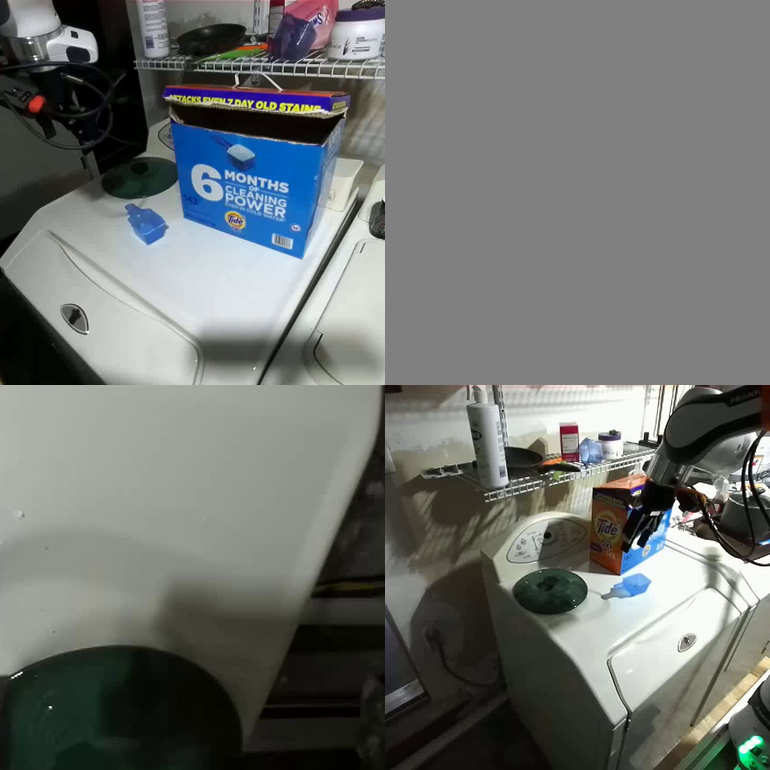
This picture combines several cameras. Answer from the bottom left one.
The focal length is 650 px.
What's the range from the camera to point (300, 741)? (in centimeters) Return JSON.
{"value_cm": 168.7}

Depth to point (129, 460), please. (in centimeters) Return JSON.
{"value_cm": 36.2}

Tell me if point (100, 414) is beyond 20 centimetres from the camera. Return JSON.
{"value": true}

